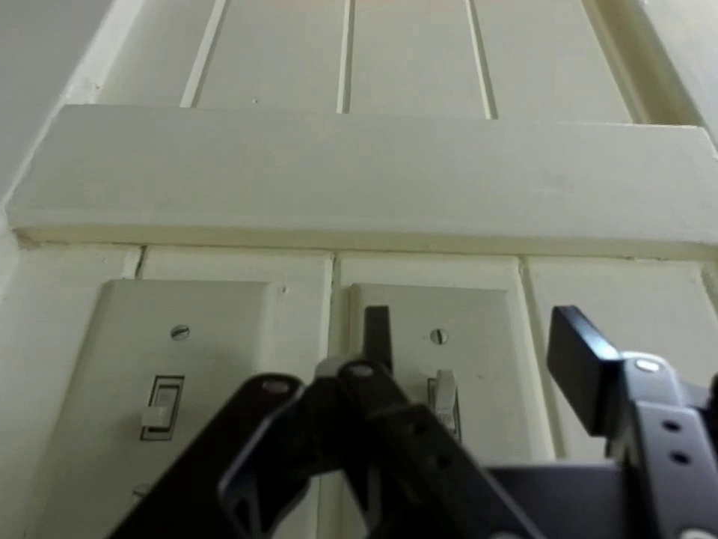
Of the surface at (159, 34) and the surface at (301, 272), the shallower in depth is the surface at (301, 272).
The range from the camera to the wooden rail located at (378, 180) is 24.5cm.
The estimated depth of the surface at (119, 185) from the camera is 23.8cm.
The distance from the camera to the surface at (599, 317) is 22.5cm.
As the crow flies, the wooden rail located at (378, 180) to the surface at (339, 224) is 3.1cm.
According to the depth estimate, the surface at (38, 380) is 20.2cm from the camera.
